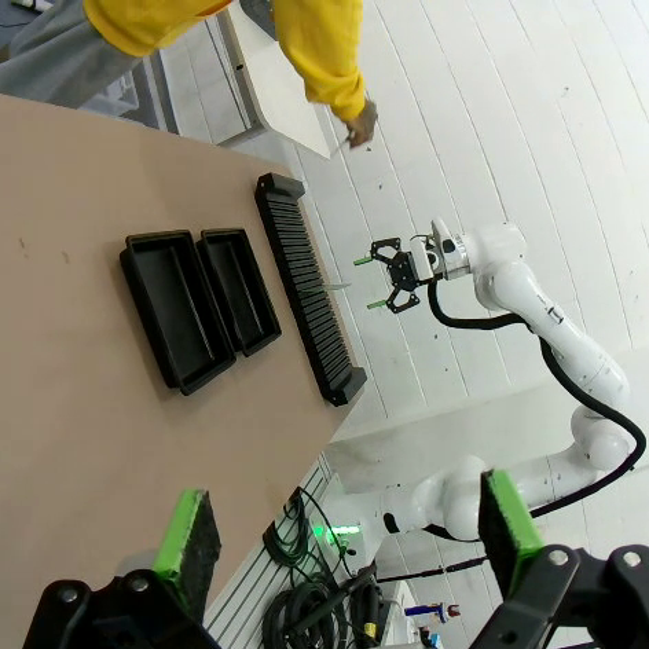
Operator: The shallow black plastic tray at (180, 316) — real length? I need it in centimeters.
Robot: 19.2
